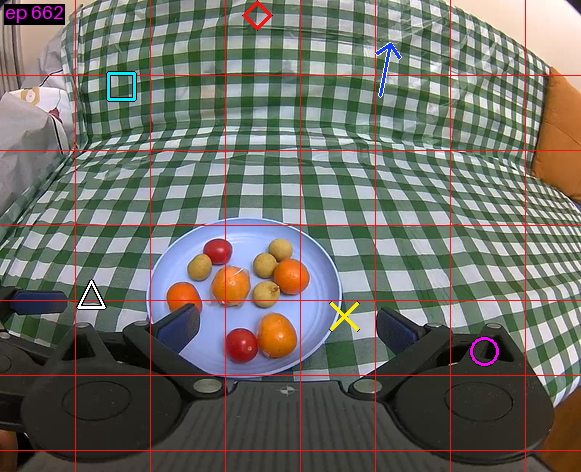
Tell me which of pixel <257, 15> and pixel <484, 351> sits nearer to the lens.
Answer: Pixel <484, 351>.
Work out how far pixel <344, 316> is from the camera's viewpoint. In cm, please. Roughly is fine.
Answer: 27 cm.
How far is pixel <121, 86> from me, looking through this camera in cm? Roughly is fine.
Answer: 48 cm.
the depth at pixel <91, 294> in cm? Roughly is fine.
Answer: 26 cm.
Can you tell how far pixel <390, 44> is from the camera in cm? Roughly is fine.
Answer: 48 cm.
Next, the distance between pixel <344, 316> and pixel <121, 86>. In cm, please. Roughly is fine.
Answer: 68 cm.
